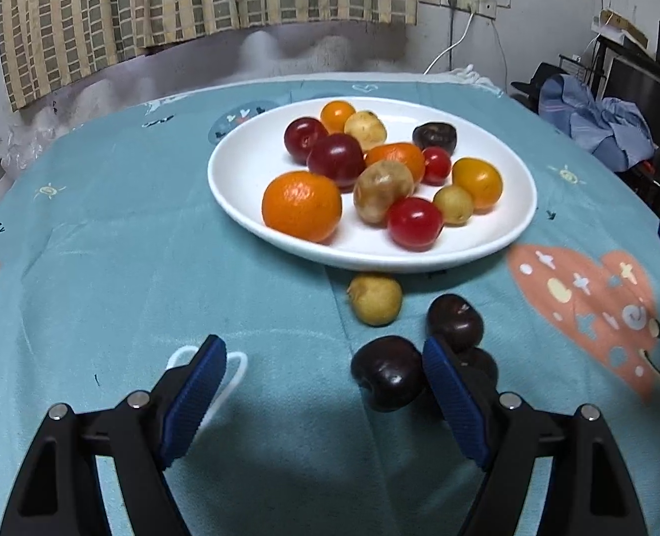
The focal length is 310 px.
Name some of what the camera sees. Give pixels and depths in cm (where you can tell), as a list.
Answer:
- white plate (243, 184): 21.9 cm
- yellow fruit (376, 299): 14.4 cm
- white cable (453, 40)

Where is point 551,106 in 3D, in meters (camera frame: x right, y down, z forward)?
(0.748, -0.527, 0.723)

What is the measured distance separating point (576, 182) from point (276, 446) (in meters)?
0.357

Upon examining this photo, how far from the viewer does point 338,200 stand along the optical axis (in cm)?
16.7

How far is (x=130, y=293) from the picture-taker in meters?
0.163

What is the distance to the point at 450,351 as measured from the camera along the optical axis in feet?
0.329

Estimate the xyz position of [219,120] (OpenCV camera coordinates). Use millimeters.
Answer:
(-138, -183, 335)

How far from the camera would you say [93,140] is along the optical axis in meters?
0.340

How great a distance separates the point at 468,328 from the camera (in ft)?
0.422

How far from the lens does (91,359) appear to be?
0.130 metres

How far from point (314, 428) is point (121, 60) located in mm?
1031

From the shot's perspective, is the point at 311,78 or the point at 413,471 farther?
the point at 311,78

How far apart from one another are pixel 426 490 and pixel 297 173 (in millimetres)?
169

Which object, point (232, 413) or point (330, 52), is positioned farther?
point (330, 52)

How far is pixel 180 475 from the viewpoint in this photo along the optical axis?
0.325ft

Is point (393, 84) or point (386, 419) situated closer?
point (386, 419)

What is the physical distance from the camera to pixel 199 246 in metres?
0.191

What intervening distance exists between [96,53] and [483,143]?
40.04 inches
